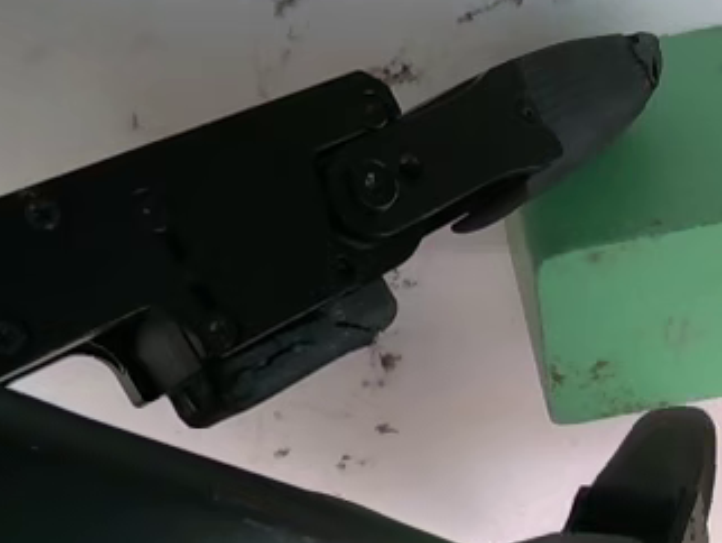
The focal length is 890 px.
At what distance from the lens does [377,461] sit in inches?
9.90

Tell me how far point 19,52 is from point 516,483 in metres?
0.180

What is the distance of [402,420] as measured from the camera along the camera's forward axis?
0.784 ft

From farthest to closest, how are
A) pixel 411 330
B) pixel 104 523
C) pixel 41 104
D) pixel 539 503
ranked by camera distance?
pixel 539 503
pixel 411 330
pixel 41 104
pixel 104 523

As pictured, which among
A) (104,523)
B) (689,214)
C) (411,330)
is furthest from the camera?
(411,330)

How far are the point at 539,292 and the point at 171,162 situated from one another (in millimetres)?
65

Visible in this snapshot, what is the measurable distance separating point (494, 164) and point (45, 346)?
0.169ft

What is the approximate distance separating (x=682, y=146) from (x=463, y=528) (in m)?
0.179

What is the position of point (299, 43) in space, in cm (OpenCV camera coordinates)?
(-1.0, -3.9, 16.1)

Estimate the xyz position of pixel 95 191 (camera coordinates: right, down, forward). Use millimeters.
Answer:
(-23, -7, 83)

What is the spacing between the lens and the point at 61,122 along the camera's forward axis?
17.0cm

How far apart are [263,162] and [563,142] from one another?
38mm

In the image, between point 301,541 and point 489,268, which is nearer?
point 301,541

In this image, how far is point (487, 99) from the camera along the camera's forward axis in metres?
0.103

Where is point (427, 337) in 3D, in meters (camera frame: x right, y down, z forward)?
(0.017, 0.016, 0.215)

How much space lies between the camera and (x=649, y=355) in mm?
144

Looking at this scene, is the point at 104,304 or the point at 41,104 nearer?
the point at 104,304

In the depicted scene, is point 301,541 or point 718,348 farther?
point 718,348

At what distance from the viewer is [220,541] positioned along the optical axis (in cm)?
6.3

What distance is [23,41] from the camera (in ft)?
0.521

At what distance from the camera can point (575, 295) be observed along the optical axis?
13.3cm

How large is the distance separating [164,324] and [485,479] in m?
0.194

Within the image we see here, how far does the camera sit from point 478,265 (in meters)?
0.200
